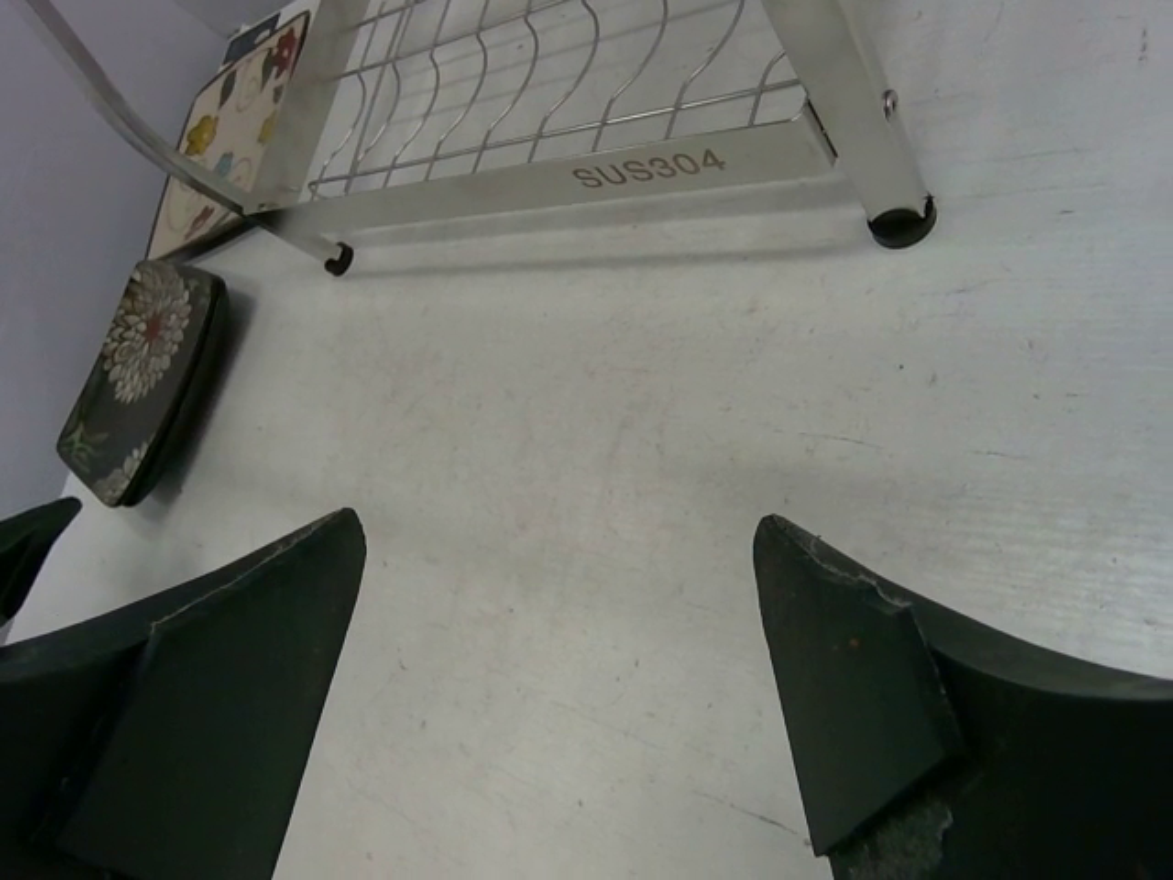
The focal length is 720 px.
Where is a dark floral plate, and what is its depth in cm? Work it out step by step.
Location: (153, 371)
Opposite edges: (96, 496), (196, 270)
Span in pixels = √((196 - 96)² + (496 - 270)²) = 247 px
Real span ≈ 19.5 cm
Distance from the camera = focal length · real span / span in pixels = 720 · 19.5 / 247 = 56.8 cm
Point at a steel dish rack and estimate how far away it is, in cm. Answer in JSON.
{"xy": [433, 109], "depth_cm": 48.7}
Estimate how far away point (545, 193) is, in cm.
30.4
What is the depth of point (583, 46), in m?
0.410
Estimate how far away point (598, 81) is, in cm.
39.3
